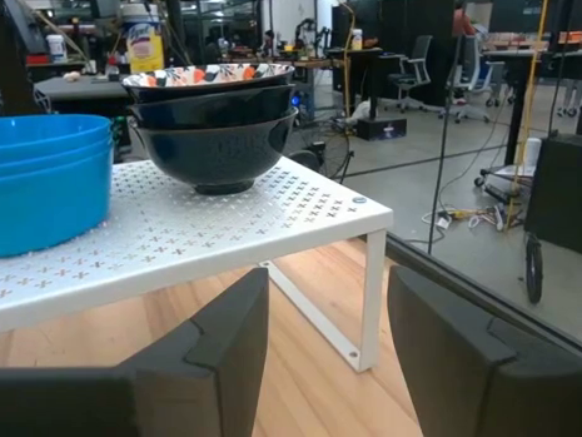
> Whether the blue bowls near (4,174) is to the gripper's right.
nope
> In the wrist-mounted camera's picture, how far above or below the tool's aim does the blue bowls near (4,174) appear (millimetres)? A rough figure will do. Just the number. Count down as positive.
-2
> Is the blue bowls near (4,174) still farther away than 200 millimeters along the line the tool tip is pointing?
nope
